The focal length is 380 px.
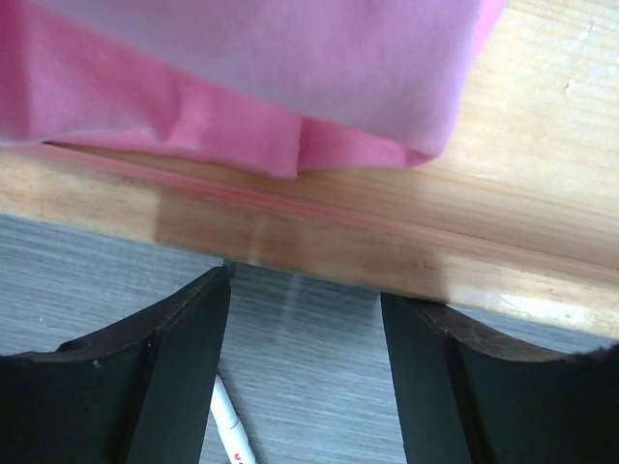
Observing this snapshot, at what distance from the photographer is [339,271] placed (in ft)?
0.330

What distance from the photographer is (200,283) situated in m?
0.124

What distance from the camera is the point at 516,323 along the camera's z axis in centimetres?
16.1

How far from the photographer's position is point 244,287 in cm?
15.3

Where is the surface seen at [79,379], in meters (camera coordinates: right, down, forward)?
(-0.032, 0.020, 0.053)

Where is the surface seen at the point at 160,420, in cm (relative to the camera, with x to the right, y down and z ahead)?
(-3.2, 4.0, 8.1)

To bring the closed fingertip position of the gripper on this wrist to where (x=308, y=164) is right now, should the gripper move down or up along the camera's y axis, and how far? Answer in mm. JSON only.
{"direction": "up", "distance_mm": 41}

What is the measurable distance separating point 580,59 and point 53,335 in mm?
230

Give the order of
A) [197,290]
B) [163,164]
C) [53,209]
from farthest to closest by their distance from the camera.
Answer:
1. [163,164]
2. [197,290]
3. [53,209]

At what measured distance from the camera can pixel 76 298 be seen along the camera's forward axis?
150 millimetres

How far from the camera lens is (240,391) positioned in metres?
0.161

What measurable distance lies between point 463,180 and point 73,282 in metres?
0.158

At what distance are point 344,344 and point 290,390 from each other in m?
0.031

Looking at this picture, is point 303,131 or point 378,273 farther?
point 303,131

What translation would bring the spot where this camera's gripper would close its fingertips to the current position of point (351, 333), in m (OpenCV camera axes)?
(0.020, 0.025, 0.009)

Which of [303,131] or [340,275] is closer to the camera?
[340,275]

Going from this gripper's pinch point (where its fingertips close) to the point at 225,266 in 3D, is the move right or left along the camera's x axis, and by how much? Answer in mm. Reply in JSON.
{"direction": "left", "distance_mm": 31}

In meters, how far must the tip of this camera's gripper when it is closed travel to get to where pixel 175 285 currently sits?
0.052

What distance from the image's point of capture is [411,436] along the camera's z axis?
4.17 inches

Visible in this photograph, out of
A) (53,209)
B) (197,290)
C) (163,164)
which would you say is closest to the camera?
(53,209)

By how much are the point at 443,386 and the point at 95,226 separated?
0.091 m

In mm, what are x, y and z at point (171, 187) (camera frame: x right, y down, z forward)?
(-35, -12, 95)

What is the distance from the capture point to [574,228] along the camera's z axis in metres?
0.150

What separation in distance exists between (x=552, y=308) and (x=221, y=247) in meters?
0.093

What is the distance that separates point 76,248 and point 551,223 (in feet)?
0.614

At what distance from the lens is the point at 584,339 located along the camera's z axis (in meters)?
0.163
